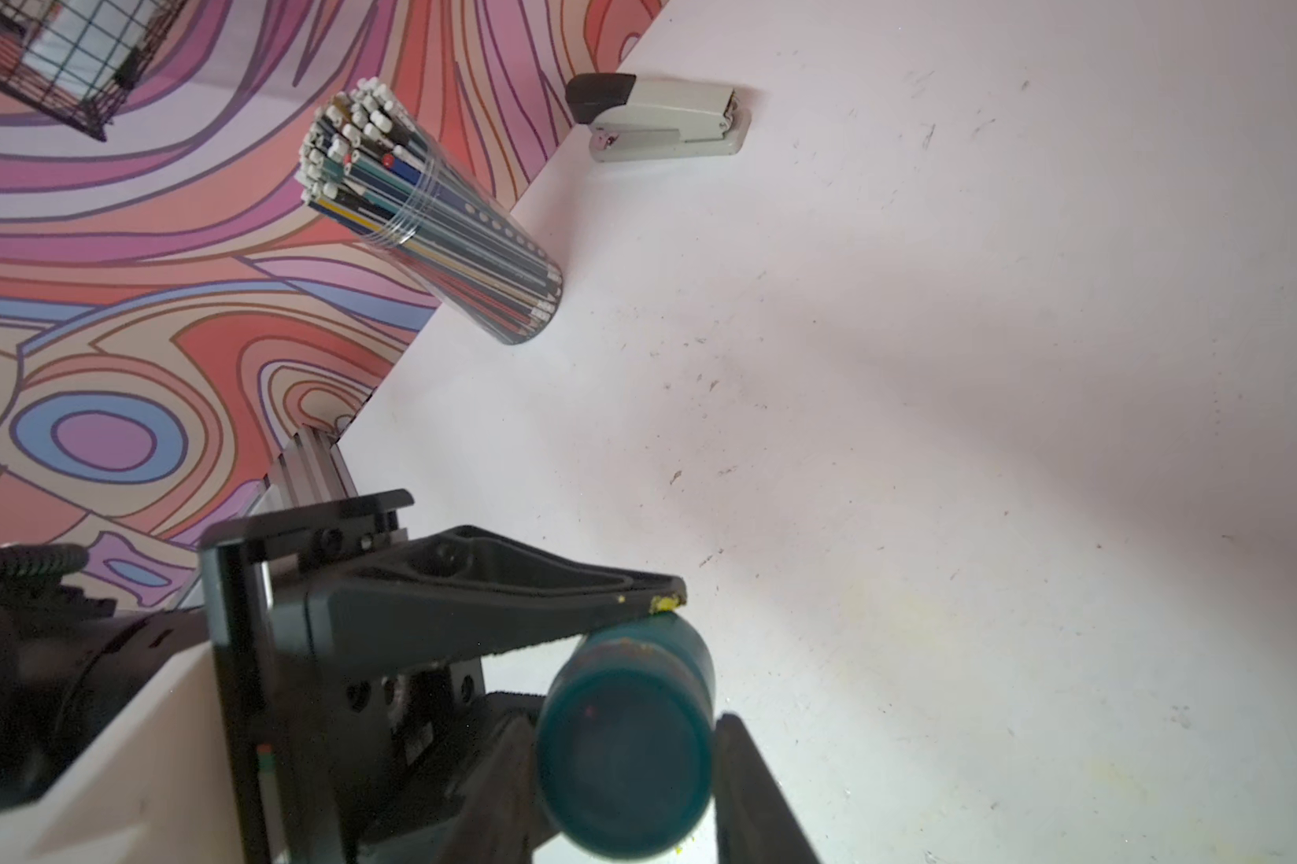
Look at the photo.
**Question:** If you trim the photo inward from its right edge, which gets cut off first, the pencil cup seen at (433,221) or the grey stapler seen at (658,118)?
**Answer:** The grey stapler

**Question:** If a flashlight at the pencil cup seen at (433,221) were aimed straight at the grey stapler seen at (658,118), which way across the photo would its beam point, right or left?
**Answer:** Right

